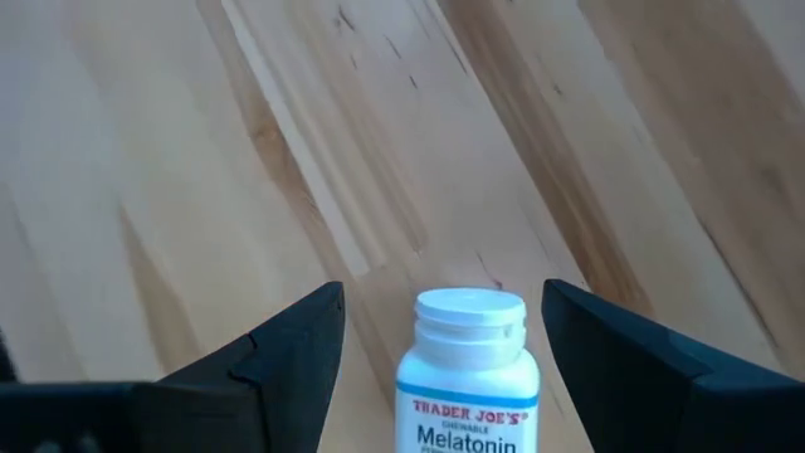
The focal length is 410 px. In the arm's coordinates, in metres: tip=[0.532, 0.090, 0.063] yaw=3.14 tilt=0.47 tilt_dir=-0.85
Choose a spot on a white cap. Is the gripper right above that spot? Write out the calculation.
White cap: at (473, 307)
Where the gripper would land: (483, 271)
Offset right in the image ≈ 0.002 m
Offset up in the image ≈ -0.009 m
Image right, in the arm's axes = (cos(yaw), sin(yaw)) = (cos(3.14), sin(3.14)) = (-1.000, 0.002)
Image up, in the arm's axes = (-sin(yaw), cos(yaw)) = (-0.002, -1.000)
Move = offset right * image right + offset up * image up = 0.002 * (-1.000, 0.002) + (-0.009) * (-0.002, -1.000) = (-0.002, 0.009) m
Goal = tip + move = (0.532, 0.090) + (-0.002, 0.009) = (0.530, 0.099) m
Distance to move = sqrt((-0.002)^2 + 0.009^2) = 0.009 m
Lined up (within 0.02 m)? 0.009 < 0.02, so yes
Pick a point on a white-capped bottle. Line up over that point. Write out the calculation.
White-capped bottle: at (468, 371)
Where the gripper would land: (483, 271)
Offset right in the image ≈ 0.002 m
Offset up in the image ≈ -0.028 m
Image right, in the arm's axes = (cos(yaw), sin(yaw)) = (cos(3.14), sin(3.14)) = (-1.000, 0.002)
Image up, in the arm's axes = (-sin(yaw), cos(yaw)) = (-0.002, -1.000)
Move = offset right * image right + offset up * image up = 0.002 * (-1.000, 0.002) + (-0.028) * (-0.002, -1.000) = (-0.002, 0.028) m
Goal = tip + move = (0.532, 0.090) + (-0.002, 0.028) = (0.530, 0.118) m
Distance to move = sqrt((-0.002)^2 + 0.028^2) = 0.028 m
Lined up before moving (within 0.02 m)? 0.028 >= 0.02, so no
